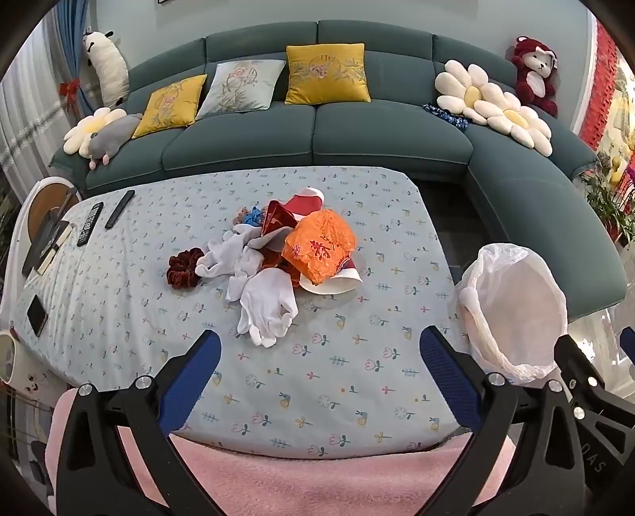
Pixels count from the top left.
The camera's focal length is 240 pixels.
If I put my fingers on the left side of the orange wrapper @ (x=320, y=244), from the camera's view, are they between the orange wrapper and the dark red scrunchie?

yes

In a Ken Burns effect going from the dark red scrunchie to the orange wrapper, does the view drift right or left?

right

